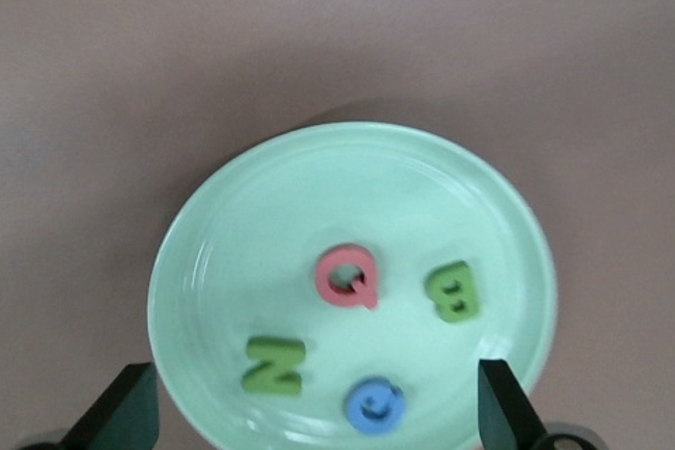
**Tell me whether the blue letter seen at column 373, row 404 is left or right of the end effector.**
Right, I think.

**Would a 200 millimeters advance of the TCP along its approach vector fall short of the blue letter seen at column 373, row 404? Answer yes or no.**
no

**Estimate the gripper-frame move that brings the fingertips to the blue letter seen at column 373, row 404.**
It's 23 millimeters to the right, 82 millimeters down and 123 millimeters forward.

